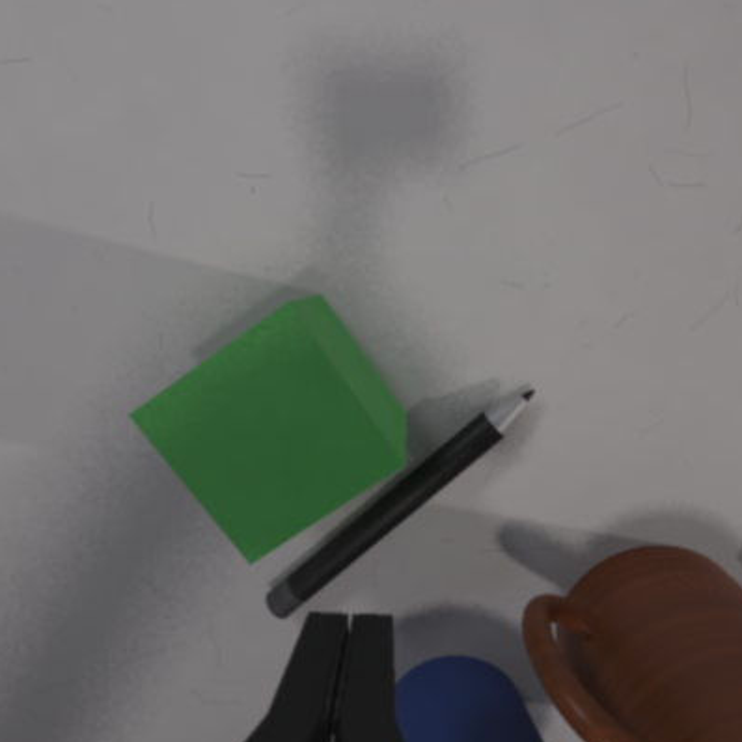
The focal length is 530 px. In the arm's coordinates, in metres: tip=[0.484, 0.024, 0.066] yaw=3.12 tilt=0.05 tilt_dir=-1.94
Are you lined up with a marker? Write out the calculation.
Marker: pixel (394, 508)
Going straight down, the gripper lands at: (373, 489)
Offset right in the image ≈ 0.009 m
Offset up in the image ≈ -0.003 m
Image right, in the arm's axes = (cos(yaw), sin(yaw)) = (cos(3.12), sin(3.12)) = (-1.000, 0.022)
Image up, in the arm's axes = (-sin(yaw), cos(yaw)) = (-0.022, -1.000)
Move = offset right × image right + offset up × image up = 0.009 × (-1.000, 0.022) + (-0.003) × (-0.022, -1.000) = (-0.009, 0.003) m
New position = tip + move = (0.484, 0.024) + (-0.009, 0.003) = (0.475, 0.027) m
Length of the move = √((-0.009)² + 0.003²) = 0.009 m
Lined up (within 0.02 m)? 0.009 < 0.02, so yes
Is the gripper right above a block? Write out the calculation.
Block: pixel (278, 427)
Going straight down, the gripper lands at: (373, 489)
Offset right in the image ≈ -0.025 m
Offset up in the image ≈ 0.042 m
Image right, in the arm's axes = (cos(yaw), sin(yaw)) = (cos(3.12), sin(3.12)) = (-1.000, 0.022)
Image up, in the arm's axes = (-sin(yaw), cos(yaw)) = (-0.022, -1.000)
Move = offset right × image right + offset up × image up = -0.025 × (-1.000, 0.022) + 0.042 × (-0.022, -1.000) = (0.024, -0.043) m
New position = tip + move = (0.484, 0.024) + (0.024, -0.043) = (0.508, -0.019) m
Length of the move = √(0.024² + (-0.043)²) = 0.049 m
Lined up (within 0.02 m)? 0.049 ≥ 0.02, so no
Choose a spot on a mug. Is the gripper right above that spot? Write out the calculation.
Mug: pixel (720, 707)
Going straight down, the gripper lands at: (373, 489)
Offset right in the image ≈ 0.102 m
Offset up in the image ≈ -0.028 m
Image right, in the arm's axes = (cos(yaw), sin(yaw)) = (cos(3.12), sin(3.12)) = (-1.000, 0.022)
Image up, in the arm's axes = (-sin(yaw), cos(yaw)) = (-0.022, -1.000)
Move = offset right × image right + offset up × image up = 0.102 × (-1.000, 0.022) + (-0.028) × (-0.022, -1.000) = (-0.101, 0.030) m
New position = tip + move = (0.484, 0.024) + (-0.101, 0.030) = (0.383, 0.054) m
Length of the move = √((-0.101)² + 0.030²) = 0.105 m
Lined up (within 0.02 m)? 0.105 ≥ 0.02, so no
